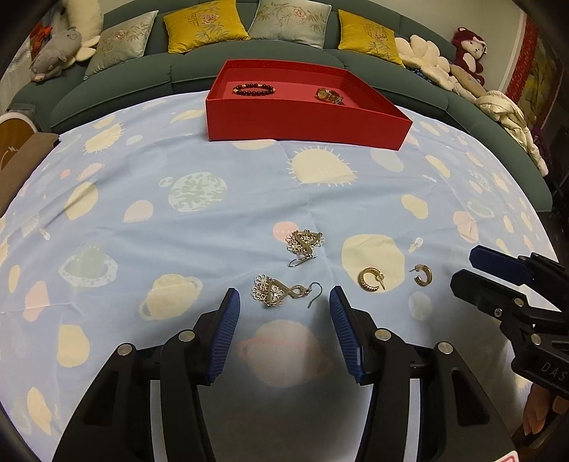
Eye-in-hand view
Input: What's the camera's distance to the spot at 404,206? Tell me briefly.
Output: Maybe 0.19 metres.
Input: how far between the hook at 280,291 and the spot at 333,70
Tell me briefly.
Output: Approximately 0.43 metres.
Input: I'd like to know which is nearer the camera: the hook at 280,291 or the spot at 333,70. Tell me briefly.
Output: The hook at 280,291 is closer to the camera.
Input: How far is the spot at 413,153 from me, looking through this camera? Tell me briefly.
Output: Looks like 0.26 metres.
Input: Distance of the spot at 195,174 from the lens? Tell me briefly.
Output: The camera is 0.18 metres from the spot at 195,174.
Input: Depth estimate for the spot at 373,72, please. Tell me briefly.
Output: Depth: 0.72 metres.
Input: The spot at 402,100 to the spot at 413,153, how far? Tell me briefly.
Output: Close to 0.85 metres.
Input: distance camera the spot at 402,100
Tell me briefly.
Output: It's 0.79 metres away.
